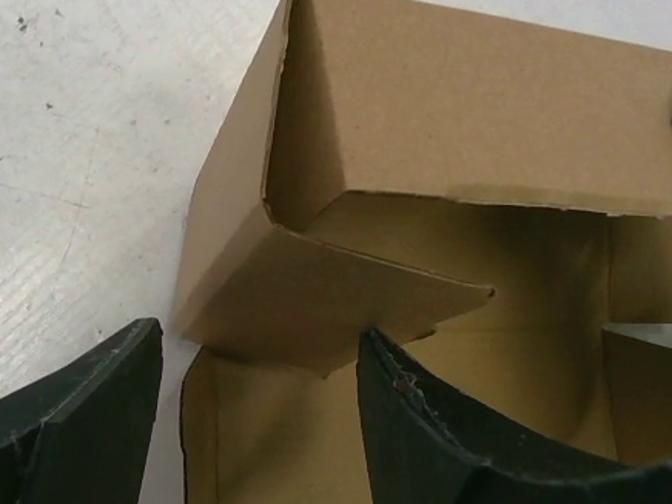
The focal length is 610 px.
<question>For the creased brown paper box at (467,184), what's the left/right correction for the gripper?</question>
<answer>right 3.9 centimeters</answer>
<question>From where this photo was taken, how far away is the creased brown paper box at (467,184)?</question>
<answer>~10.7 centimeters</answer>
